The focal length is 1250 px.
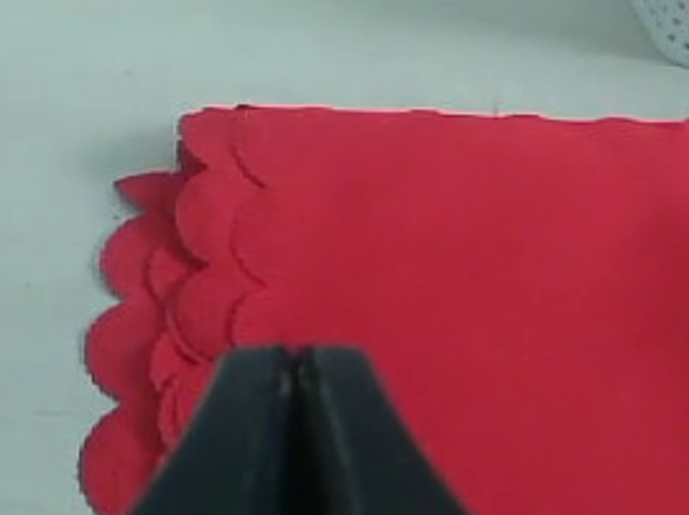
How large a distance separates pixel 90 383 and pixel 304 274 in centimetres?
7.1

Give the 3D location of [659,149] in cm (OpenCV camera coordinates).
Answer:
(10.9, -3.8, 44.0)

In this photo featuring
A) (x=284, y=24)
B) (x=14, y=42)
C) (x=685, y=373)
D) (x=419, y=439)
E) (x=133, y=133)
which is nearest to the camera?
(x=419, y=439)

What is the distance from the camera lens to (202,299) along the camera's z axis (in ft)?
1.189

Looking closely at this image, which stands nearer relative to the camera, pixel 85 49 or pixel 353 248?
pixel 353 248

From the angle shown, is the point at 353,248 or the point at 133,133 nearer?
the point at 353,248

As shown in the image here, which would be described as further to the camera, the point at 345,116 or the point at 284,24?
the point at 284,24

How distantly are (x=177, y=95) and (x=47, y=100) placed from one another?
1.81 inches

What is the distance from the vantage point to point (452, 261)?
38.7 cm

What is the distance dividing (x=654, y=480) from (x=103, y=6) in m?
0.273

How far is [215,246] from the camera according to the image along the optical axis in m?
0.377

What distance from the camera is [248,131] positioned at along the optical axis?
16.38 inches

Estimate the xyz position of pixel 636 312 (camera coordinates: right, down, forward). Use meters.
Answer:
(0.086, 0.016, 0.381)

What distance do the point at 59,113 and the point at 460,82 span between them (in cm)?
15.1

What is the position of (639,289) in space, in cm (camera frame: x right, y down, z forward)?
(8.9, 0.9, 38.9)

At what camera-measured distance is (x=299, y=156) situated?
411 millimetres

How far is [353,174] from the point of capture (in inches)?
16.11

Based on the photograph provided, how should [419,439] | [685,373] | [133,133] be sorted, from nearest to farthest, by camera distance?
[419,439], [685,373], [133,133]

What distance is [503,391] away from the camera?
13.85 inches

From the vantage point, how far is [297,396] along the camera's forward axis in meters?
0.105

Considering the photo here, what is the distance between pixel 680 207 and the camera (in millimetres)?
418

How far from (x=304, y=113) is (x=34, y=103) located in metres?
0.095

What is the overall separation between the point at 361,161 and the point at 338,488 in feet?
1.073
